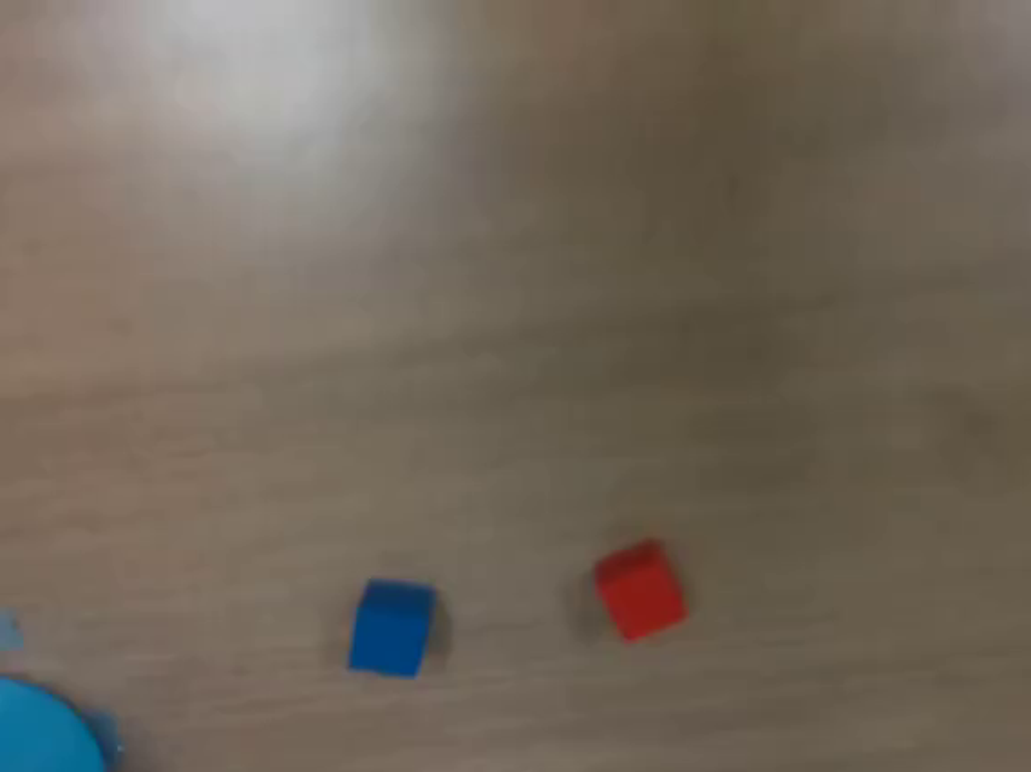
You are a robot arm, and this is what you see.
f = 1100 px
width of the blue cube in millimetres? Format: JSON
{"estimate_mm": 26}
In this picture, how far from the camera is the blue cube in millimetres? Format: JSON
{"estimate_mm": 395}
